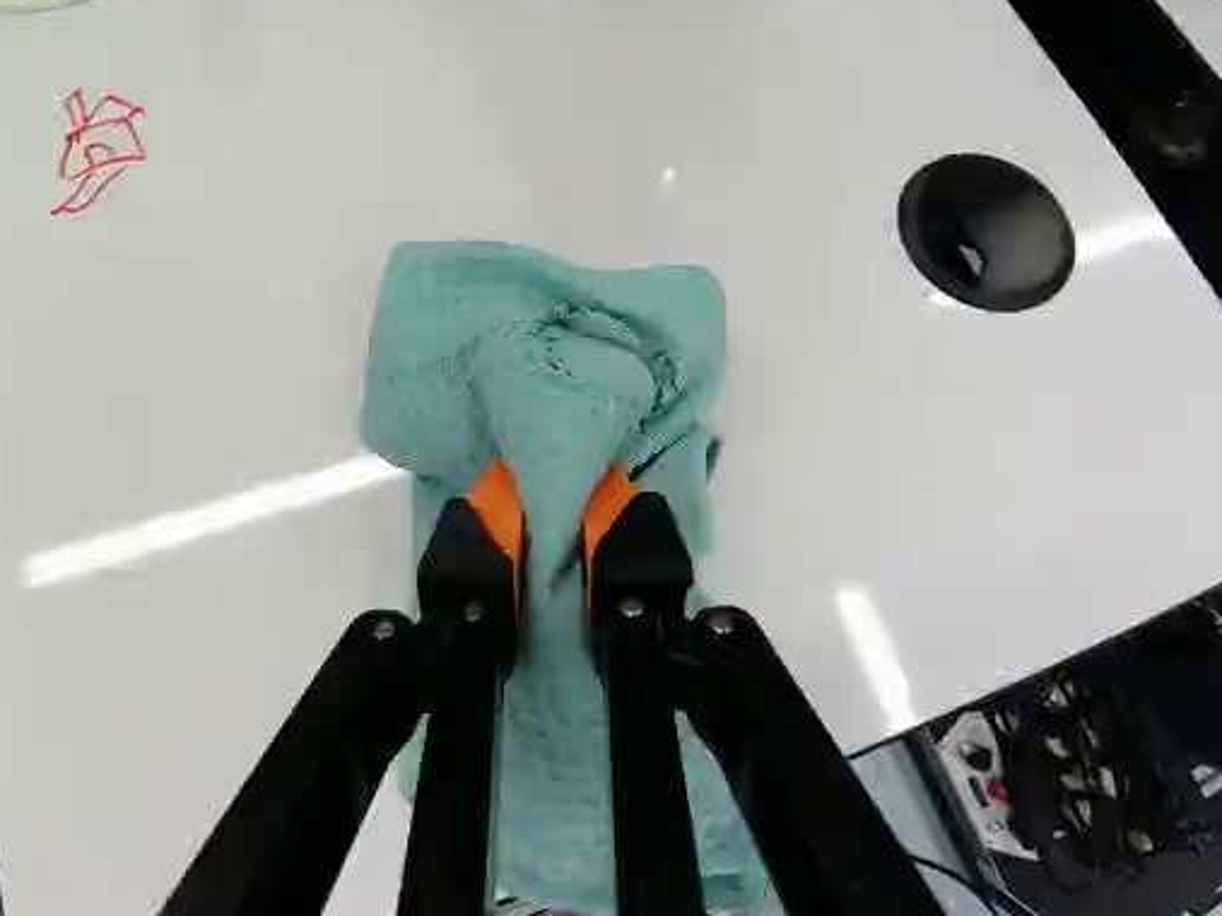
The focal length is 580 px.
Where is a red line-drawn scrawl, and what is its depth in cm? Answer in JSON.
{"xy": [100, 150], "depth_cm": 29.8}
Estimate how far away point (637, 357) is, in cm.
19.8
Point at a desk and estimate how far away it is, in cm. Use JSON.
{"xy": [222, 331], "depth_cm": 26.9}
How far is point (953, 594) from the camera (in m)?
0.24
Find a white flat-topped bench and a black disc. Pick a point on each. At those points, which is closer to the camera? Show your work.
White flat-topped bench: pixel (198, 721), depth ≈ 21.7 cm
Black disc: pixel (984, 232), depth ≈ 29.0 cm
Comparison: 21.7 < 29.0
Answer: white flat-topped bench
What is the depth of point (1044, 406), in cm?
26.6
